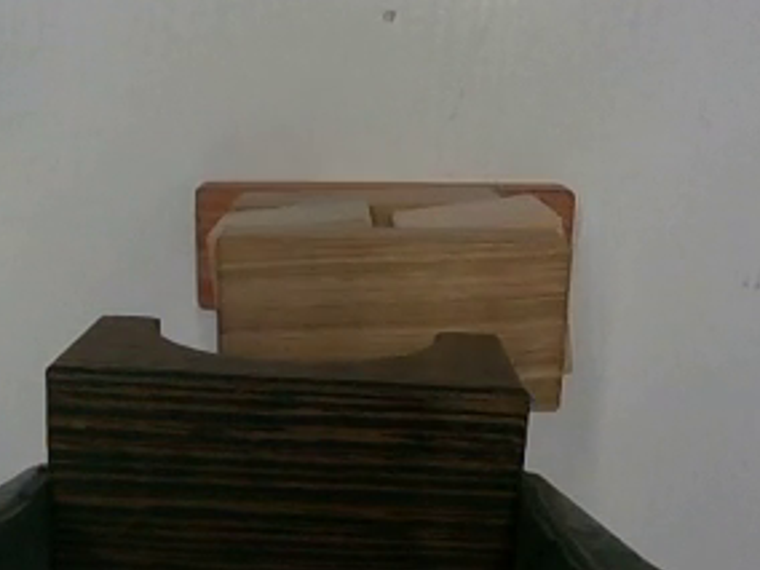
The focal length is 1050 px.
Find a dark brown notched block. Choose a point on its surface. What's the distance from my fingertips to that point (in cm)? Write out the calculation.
Where the fingertips would meet: at (283, 491), depth ≈ 14.9 cm
Dark brown notched block: at (314, 480), depth ≈ 13.0 cm
Forward = object depth - fingertip depth = 13.0 - 14.9 = -1.9 cm
Right of the fingertips ≈ 0.4 cm
Down from the fingertips ≈ -0.4 cm
Distance = √(forward² + right² + down²) = √((-1.9)² + 0.4² + (-0.4)²) = 2.0 cm
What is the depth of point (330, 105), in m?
0.255
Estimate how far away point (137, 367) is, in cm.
12.9
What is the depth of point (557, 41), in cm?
24.9
